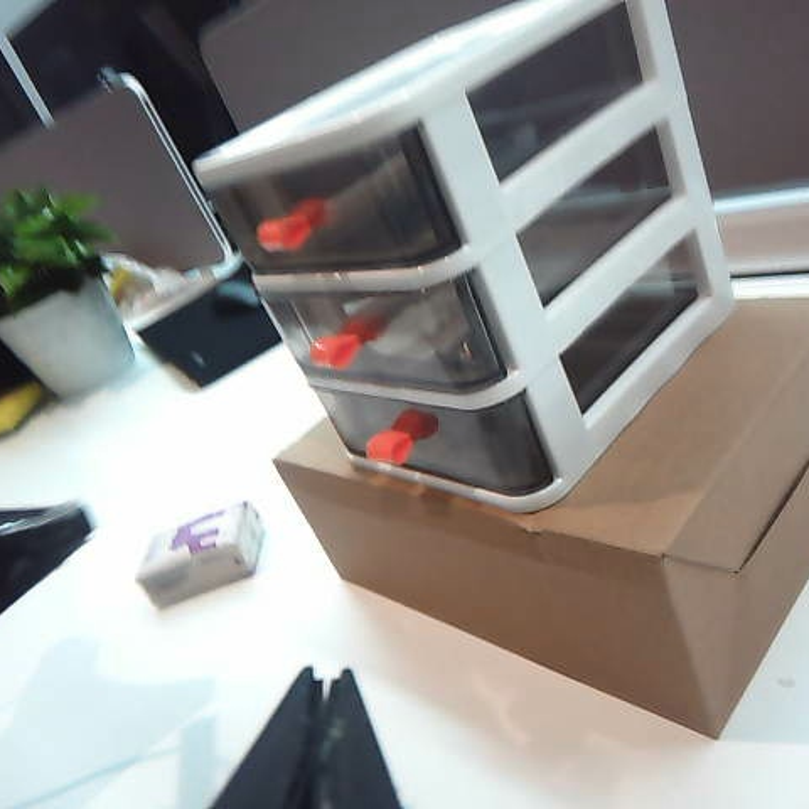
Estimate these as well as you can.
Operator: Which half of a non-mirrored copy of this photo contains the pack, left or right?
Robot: left
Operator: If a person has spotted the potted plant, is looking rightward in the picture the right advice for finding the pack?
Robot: yes
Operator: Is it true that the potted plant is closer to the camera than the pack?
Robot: no
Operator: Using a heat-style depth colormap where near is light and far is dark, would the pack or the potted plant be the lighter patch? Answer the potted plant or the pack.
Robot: the pack
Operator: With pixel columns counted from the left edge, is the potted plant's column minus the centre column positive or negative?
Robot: negative
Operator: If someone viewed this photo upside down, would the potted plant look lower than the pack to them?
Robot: yes
